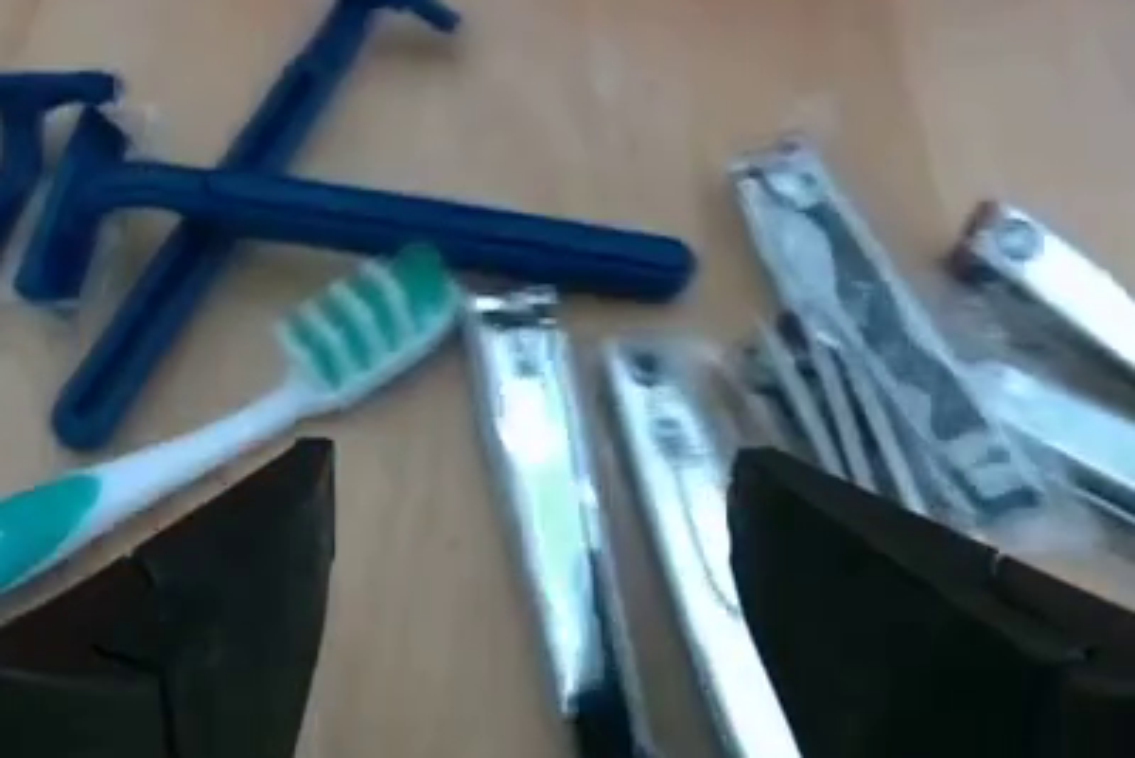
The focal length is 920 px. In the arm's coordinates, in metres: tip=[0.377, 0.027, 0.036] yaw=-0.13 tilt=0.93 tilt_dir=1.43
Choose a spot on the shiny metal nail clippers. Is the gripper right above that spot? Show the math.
Shiny metal nail clippers: at (560, 549)
Spot straight below the gripper: (500, 572)
Gap right in the image ~ 0.008 m
Gap up in the image ~ 0.001 m
Image right, in the arm's axes = (cos(yaw), sin(yaw)) = (cos(-0.13), sin(-0.13)) = (0.992, -0.130)
Image up, in the arm's axes = (-sin(yaw), cos(yaw)) = (0.130, 0.992)
Move = gap right * image right + gap up * image up = 0.008 * (0.992, -0.130) + 0.001 * (0.130, 0.992) = (0.008, 0.000) m
New position = tip + move = (0.377, 0.027) + (0.008, 0.000) = (0.385, 0.027) m
Distance to move = sqrt(0.008**2 + 0.000**2) = 0.008 m
Lined up (within 0.02 m)? 0.008 < 0.02, so yes
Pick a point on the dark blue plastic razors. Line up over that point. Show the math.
Dark blue plastic razors: at (234, 188)
Spot straight below the gripper: (500, 572)
Gap right in the image ~ -0.045 m
Gap up in the image ~ 0.057 m
Image right, in the arm's axes = (cos(yaw), sin(yaw)) = (cos(-0.13), sin(-0.13)) = (0.992, -0.130)
Image up, in the arm's axes = (-sin(yaw), cos(yaw)) = (0.130, 0.992)
Move = gap right * image right + gap up * image up = -0.045 * (0.992, -0.130) + 0.057 * (0.130, 0.992) = (-0.037, 0.062) m
New position = tip + move = (0.377, 0.027) + (-0.037, 0.062) = (0.340, 0.089) m
Distance to move = sqrt((-0.037)**2 + 0.062**2) = 0.072 m
Lined up already (within 0.02 m)? 0.072 >= 0.02, so no
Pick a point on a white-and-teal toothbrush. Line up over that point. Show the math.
White-and-teal toothbrush: at (137, 464)
Spot straight below the gripper: (500, 572)
Gap right in the image ~ -0.056 m
Gap up in the image ~ 0.013 m
Image right, in the arm's axes = (cos(yaw), sin(yaw)) = (cos(-0.13), sin(-0.13)) = (0.992, -0.130)
Image up, in the arm's axes = (-sin(yaw), cos(yaw)) = (0.130, 0.992)
Move = gap right * image right + gap up * image up = -0.056 * (0.992, -0.130) + 0.013 * (0.130, 0.992) = (-0.054, 0.020) m
New position = tip + move = (0.377, 0.027) + (-0.054, 0.020) = (0.323, 0.047) m
Distance to move = sqrt((-0.054)**2 + 0.020**2) = 0.058 m
Lined up already (within 0.02 m)? 0.058 >= 0.02, so no
